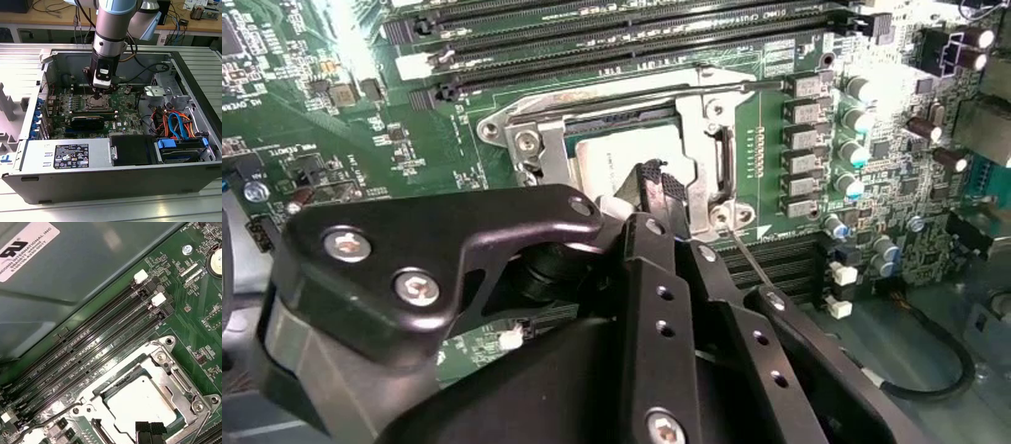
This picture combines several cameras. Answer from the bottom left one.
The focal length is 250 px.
the cpu @ x=141, y=403 z distance from camera = 7.3 inches
more remote of the point at x=91, y=236 and the point at x=96, y=375 = the point at x=96, y=375
the point at x=168, y=382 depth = 7.1 inches
the point at x=179, y=251 distance from viewpoint = 7.1 inches
depth at the point at x=209, y=359 = 7.1 inches
the point at x=68, y=356 depth from viewpoint = 7.9 inches
depth reading for the point at x=42, y=415 = 8.3 inches
distance between the cpu @ x=141, y=403 and the point at x=209, y=359 = 2.4 inches
